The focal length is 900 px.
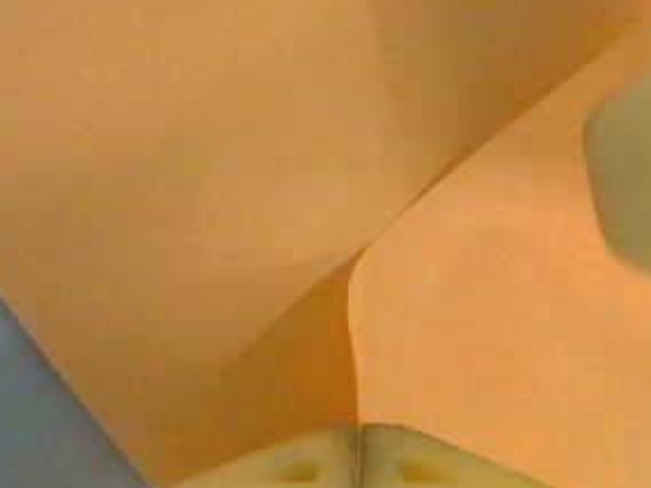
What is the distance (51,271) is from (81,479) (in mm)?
20

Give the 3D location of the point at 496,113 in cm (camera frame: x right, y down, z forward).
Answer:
(2.1, -1.6, 10.9)

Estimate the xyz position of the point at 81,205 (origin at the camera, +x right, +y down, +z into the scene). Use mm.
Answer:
(-24, -4, 91)

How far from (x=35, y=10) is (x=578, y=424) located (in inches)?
3.10

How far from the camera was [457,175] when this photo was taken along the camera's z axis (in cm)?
10.7

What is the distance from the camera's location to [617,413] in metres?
0.114

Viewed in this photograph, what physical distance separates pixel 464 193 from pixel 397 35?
2.0 cm

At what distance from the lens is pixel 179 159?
95 mm

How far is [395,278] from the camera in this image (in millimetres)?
103

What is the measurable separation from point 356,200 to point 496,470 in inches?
1.33

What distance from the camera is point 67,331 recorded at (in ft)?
0.296

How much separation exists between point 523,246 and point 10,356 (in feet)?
0.195

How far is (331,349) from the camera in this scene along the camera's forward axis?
10.0cm

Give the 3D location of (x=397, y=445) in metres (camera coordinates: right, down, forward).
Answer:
(0.007, 0.019, 0.087)

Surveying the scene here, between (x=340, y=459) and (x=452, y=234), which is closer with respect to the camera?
(x=340, y=459)

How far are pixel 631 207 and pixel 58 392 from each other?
57 millimetres

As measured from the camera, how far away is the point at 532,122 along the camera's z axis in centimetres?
11.1

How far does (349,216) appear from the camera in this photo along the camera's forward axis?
0.333 ft

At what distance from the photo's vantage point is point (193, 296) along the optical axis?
9.5cm
